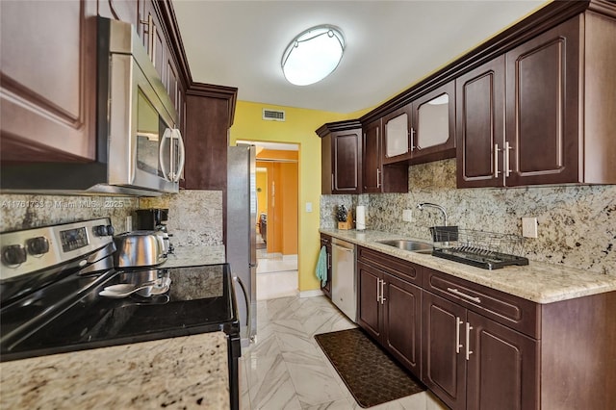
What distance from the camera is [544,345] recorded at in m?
1.14

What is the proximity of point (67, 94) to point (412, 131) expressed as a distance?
238 cm

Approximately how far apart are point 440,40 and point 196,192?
227cm

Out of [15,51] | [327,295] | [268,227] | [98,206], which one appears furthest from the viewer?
[268,227]

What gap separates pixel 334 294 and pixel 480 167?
2171 mm

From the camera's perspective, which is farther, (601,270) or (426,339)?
(426,339)

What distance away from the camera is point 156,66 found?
4.23 feet

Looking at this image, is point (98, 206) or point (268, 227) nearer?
point (98, 206)

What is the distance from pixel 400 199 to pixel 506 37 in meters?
1.80

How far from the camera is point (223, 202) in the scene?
7.57ft

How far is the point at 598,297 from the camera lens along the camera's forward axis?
49.1 inches

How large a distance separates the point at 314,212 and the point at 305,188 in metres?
0.35

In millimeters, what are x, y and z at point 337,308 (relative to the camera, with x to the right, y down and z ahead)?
(356, 1254, 3289)

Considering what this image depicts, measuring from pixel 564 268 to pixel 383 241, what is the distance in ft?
4.45

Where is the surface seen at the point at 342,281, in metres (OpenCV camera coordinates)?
(0.38, 0.86, 3.04)

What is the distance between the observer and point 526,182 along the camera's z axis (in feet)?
4.87

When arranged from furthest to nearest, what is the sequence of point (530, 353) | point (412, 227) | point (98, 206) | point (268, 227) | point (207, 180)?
point (268, 227) → point (412, 227) → point (207, 180) → point (98, 206) → point (530, 353)

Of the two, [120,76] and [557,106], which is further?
[557,106]

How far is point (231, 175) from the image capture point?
238cm

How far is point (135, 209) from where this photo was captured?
2.02 m

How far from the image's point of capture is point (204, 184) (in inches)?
86.3

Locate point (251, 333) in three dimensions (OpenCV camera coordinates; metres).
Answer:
(-0.52, 1.18, 2.48)

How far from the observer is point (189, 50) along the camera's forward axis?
228 centimetres
